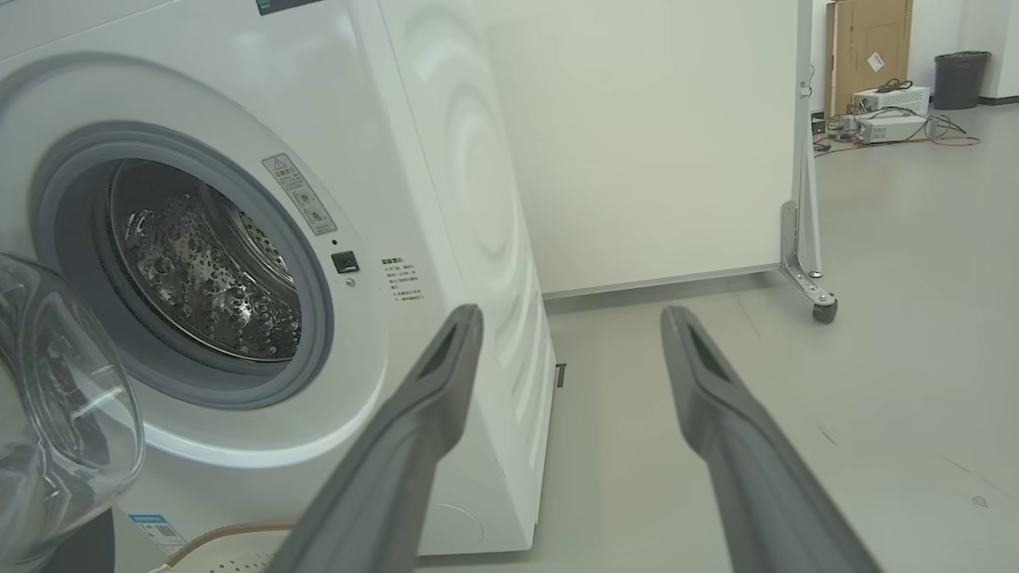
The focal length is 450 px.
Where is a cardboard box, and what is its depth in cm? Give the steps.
Location: (866, 36)
Edges: (826, 52), (909, 53)
Apparent span = sqrt((909 - 826)^2 + (53 - 52)^2) = 83 px
True span ≈ 43.9 cm
Depth = focal length * true span / apparent span = 450 * 43.9 / 83 = 238.0 cm
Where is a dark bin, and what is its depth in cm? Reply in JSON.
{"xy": [959, 78], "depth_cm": 222.9}
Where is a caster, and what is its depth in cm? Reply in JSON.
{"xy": [824, 309], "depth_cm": 94.5}
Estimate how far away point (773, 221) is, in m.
1.028
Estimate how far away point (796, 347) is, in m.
0.906
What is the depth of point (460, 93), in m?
0.560
